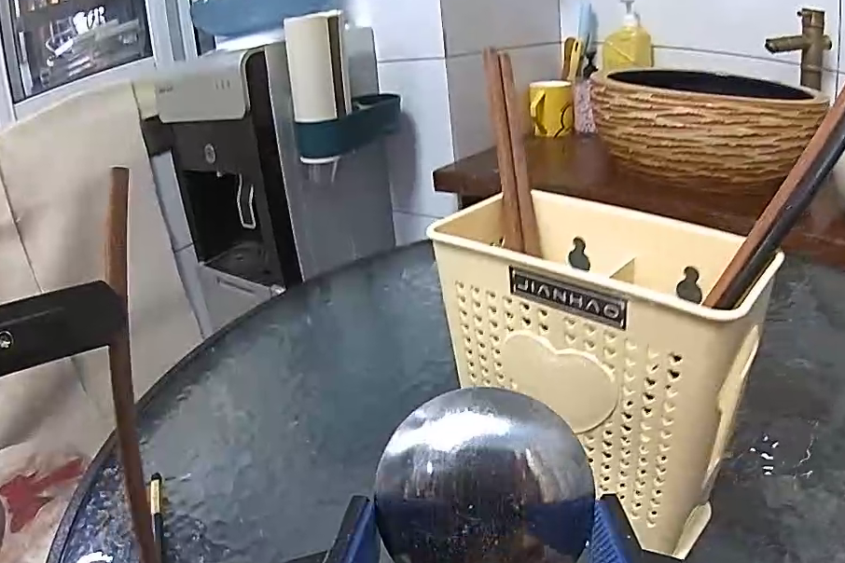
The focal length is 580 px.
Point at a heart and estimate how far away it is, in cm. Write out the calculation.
Location: (573, 383)
Edge pixels: (506, 338), (610, 414)
Size in pixels = √((610 - 506)² + (414 - 338)²) = 129 px
True size ≈ 5.5 cm
Depth = focal length × true size / size in pixels = 580 × 5.5 / 129 = 24.7 cm
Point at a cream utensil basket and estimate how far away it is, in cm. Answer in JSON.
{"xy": [645, 370], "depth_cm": 20.6}
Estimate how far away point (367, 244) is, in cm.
107.7
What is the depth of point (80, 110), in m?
0.786
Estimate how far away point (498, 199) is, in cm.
28.3
